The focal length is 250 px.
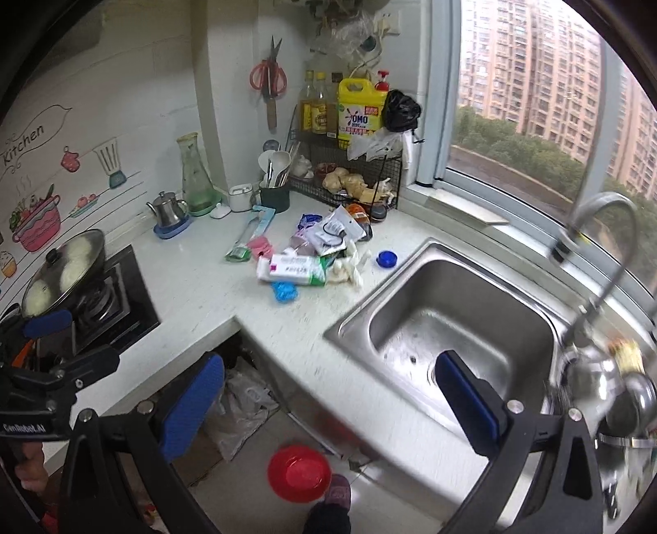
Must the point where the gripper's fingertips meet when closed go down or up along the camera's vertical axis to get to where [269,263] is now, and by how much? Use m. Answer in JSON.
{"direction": "up", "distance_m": 0.070}

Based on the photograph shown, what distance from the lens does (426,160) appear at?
625mm

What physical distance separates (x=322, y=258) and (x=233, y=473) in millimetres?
1006

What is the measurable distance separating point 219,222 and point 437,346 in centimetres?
70.8

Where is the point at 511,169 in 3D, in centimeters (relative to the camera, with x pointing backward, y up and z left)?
(-50.4, 30.4, -49.6)

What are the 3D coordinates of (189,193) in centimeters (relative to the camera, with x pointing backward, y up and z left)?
(-65.7, 27.1, 43.8)

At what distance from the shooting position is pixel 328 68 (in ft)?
1.722

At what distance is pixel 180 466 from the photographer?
1.981ft

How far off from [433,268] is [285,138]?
2.012ft

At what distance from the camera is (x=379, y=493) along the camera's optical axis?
0.722m

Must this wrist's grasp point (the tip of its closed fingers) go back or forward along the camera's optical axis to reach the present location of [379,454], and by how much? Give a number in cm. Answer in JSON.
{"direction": "forward", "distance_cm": 14.4}

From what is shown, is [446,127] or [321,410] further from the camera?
[446,127]

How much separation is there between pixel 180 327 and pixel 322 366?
0.284 m

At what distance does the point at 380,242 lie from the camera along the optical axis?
0.593 meters

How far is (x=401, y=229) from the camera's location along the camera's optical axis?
0.637m

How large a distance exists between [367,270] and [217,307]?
31.4cm

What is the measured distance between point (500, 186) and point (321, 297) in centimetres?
58.8

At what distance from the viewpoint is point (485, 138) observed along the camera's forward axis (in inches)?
19.94

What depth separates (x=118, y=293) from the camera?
1.502 ft

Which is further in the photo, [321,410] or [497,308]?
[497,308]

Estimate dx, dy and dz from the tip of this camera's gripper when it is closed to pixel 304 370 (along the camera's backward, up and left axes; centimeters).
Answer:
(-23.3, -10.0, 4.2)

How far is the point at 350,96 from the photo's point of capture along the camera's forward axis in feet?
1.677

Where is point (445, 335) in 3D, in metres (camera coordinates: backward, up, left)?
(-0.621, -0.148, -0.312)

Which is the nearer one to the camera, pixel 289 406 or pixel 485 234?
pixel 485 234

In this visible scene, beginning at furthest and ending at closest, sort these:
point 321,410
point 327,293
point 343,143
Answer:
point 343,143
point 327,293
point 321,410

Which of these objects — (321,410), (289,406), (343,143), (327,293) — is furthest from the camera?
(289,406)

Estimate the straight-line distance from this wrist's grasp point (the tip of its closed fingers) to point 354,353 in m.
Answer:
0.267
